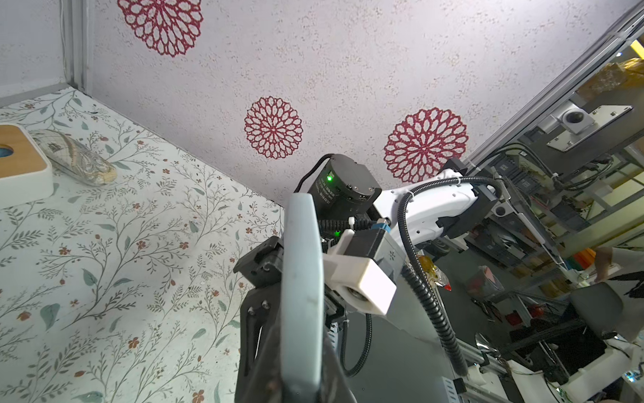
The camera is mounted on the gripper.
Range to the surface at column 447, row 231, in inches? No need to be exact. Format: JSON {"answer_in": 19}
How far away does the surface at column 383, row 203 sit from the point where this was shot, in inches? No need to be exact. Format: JSON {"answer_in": 13}
For the log: distance between the surface at column 230, row 331 and the surface at column 333, row 207, in inches? No need to be exact. Format: JSON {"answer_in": 13}
Can you tell me which is farther away, the surface at column 333, row 207 or the surface at column 410, row 52? Format: JSON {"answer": "surface at column 410, row 52"}
How far is the surface at column 230, row 331 from where the picture was taken, in inches? No need to be exact. Format: JSON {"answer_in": 17}
